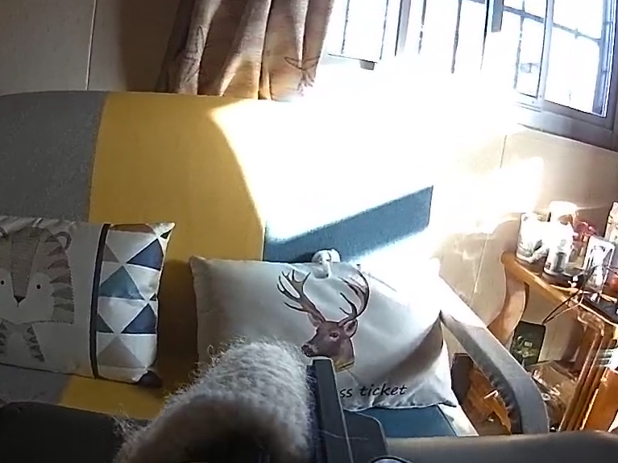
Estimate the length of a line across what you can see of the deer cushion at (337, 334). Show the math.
Actual span ≈ 49.6 cm
Opposite edges: (197, 330), (442, 338)
Apparent span = √((442 − 197)² + (338 − 330)²) = 245 px
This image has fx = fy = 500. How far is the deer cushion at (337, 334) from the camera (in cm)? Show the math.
Depth = focal length × actual span ÷ apparent span = 500 × 49.6 ÷ 245 = 101.2 cm
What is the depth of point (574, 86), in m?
1.462
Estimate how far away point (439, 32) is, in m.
1.389
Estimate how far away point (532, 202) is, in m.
1.403
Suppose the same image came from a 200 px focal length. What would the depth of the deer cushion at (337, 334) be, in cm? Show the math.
Depth = focal length × actual span ÷ apparent span = 200 × 49.6 ÷ 245 = 40.5 cm
